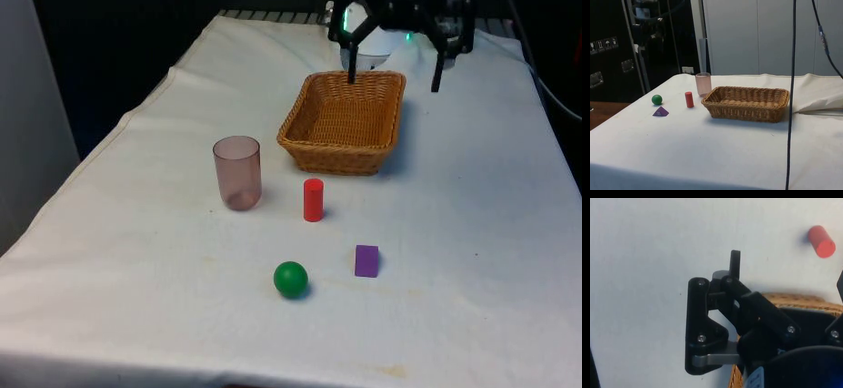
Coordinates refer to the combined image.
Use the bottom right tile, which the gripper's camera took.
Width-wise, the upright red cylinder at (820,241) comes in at 2.7 cm.
